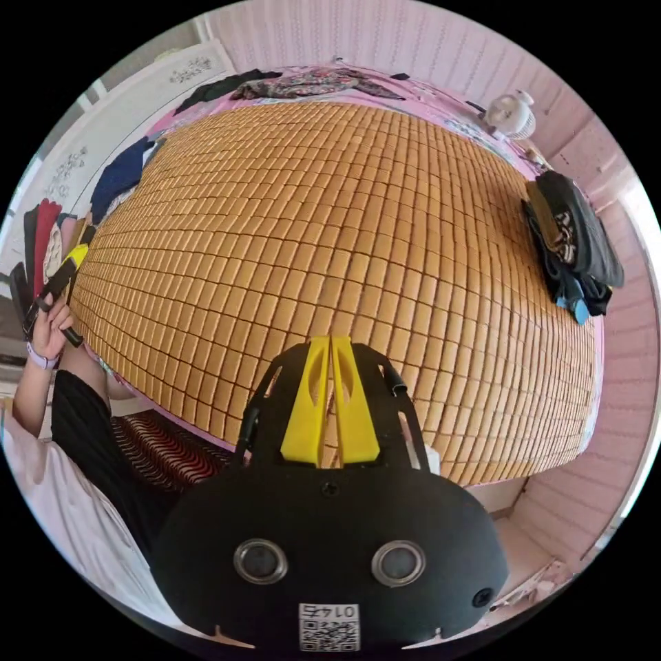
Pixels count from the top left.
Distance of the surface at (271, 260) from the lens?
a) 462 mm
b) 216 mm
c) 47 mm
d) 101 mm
b
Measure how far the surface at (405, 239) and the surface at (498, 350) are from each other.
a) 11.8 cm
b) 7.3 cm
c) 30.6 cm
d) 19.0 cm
d
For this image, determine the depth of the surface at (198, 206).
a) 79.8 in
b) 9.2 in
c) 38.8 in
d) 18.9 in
b
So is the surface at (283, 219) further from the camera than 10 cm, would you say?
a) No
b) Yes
b
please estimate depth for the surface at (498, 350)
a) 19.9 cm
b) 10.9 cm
a
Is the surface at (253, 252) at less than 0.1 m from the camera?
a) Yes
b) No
b
